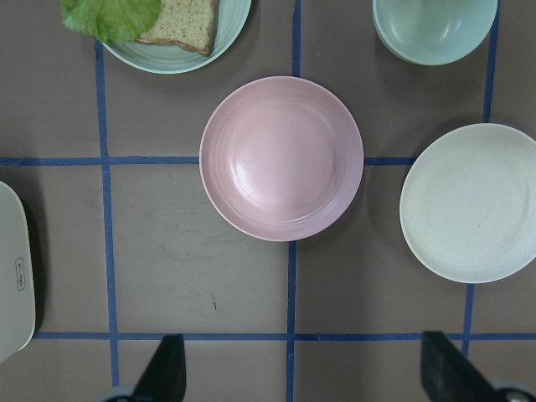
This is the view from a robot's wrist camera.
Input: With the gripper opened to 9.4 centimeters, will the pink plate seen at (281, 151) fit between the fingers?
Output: No.
